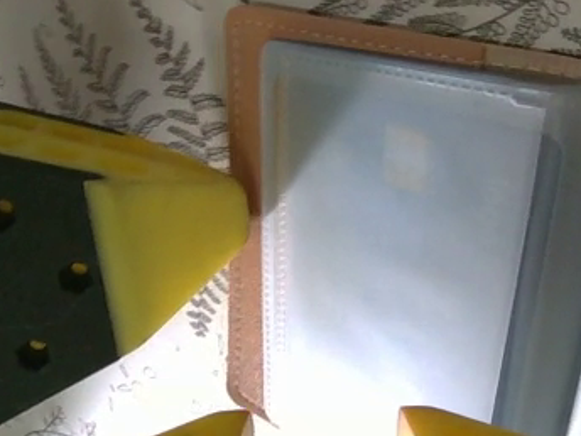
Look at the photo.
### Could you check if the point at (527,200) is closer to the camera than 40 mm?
No.

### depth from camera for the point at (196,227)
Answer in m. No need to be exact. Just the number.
0.13

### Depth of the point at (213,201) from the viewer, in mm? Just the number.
137

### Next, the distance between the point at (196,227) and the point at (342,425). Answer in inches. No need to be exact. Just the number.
2

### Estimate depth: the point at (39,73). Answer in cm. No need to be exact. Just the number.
21

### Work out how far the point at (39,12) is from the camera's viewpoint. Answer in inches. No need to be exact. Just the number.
8

